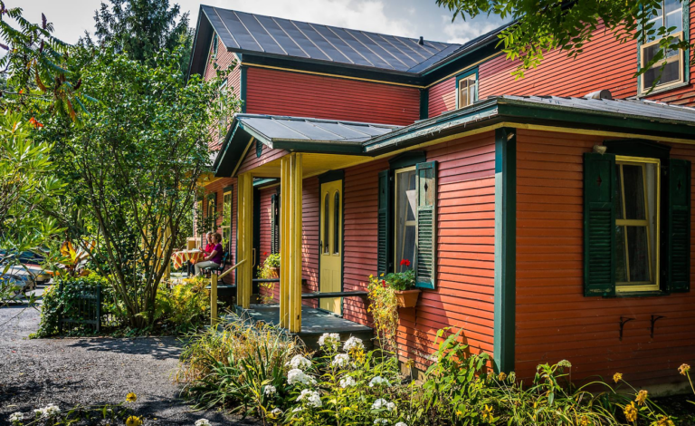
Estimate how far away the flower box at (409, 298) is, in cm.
721.5
